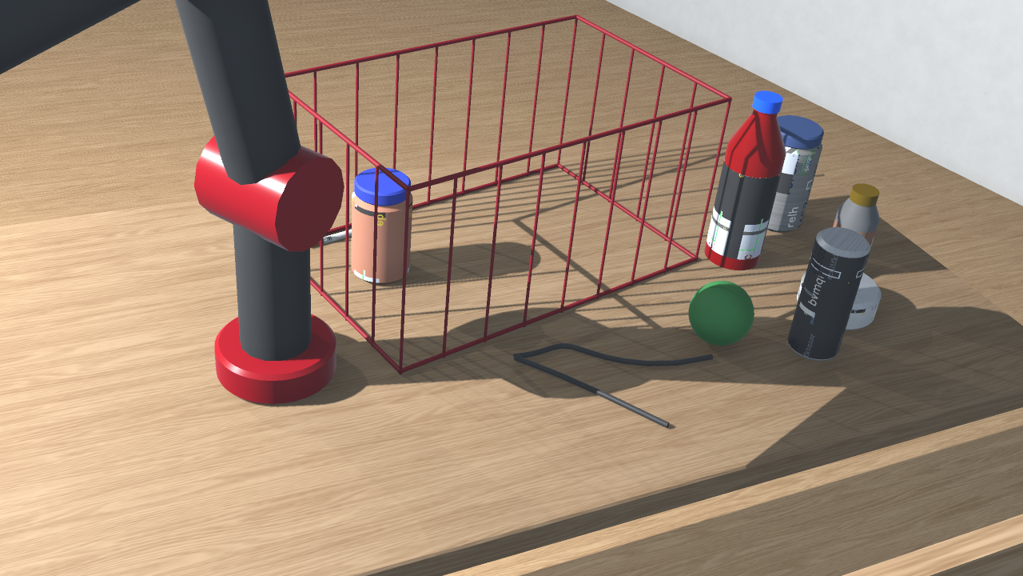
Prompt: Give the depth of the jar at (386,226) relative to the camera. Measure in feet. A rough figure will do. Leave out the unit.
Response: 4

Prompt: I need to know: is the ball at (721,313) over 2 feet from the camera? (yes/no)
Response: yes

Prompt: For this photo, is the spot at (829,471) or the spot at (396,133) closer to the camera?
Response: spot at (396,133)

